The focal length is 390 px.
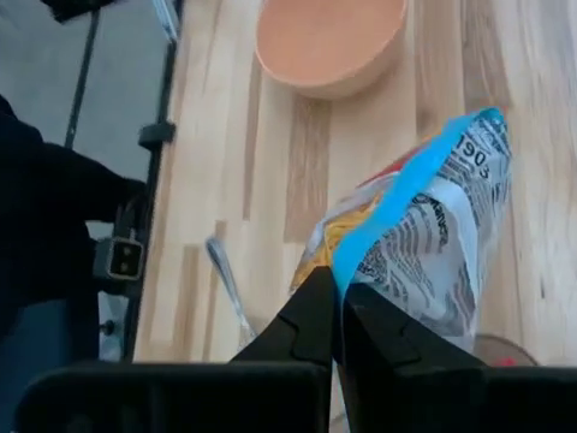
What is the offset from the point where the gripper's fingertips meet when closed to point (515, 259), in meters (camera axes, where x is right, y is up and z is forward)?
(0.170, -0.016, 0.201)

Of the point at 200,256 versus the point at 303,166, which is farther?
the point at 200,256

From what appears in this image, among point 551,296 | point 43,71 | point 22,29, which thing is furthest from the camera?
point 22,29

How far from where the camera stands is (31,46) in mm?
2488

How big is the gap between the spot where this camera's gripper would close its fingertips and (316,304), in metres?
0.031

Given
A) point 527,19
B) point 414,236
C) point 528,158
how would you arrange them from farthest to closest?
1. point 527,19
2. point 528,158
3. point 414,236

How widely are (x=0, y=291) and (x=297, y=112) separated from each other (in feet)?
2.196

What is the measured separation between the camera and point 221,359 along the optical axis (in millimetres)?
405

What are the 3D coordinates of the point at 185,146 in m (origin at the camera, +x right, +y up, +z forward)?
(-0.131, 0.089, 0.500)

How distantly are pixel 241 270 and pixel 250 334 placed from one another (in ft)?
0.225

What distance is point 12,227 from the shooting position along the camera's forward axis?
746 mm

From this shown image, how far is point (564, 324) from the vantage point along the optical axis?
286 mm

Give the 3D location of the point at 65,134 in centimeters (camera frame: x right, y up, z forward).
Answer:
(-119.6, 44.1, 210.9)

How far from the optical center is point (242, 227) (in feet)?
1.419

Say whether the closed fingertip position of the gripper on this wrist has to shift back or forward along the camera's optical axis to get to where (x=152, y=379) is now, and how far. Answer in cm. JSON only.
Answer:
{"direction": "back", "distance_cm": 7.5}

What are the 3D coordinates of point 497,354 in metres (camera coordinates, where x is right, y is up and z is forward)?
(0.113, -0.075, 0.209)

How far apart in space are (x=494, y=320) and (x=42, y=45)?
294.9cm

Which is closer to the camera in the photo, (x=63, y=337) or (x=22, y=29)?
(x=63, y=337)

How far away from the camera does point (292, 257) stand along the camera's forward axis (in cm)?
39.7

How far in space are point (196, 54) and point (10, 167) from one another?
1.570ft

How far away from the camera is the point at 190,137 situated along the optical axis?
1.641ft

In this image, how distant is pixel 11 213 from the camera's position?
0.743 metres

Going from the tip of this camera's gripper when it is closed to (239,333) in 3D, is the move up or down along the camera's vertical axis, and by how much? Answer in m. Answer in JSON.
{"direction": "down", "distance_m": 0.102}

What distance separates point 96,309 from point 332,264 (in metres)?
0.998

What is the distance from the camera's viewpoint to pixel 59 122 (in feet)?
7.077

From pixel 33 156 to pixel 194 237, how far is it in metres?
0.551

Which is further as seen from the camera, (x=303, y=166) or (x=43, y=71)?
(x=43, y=71)
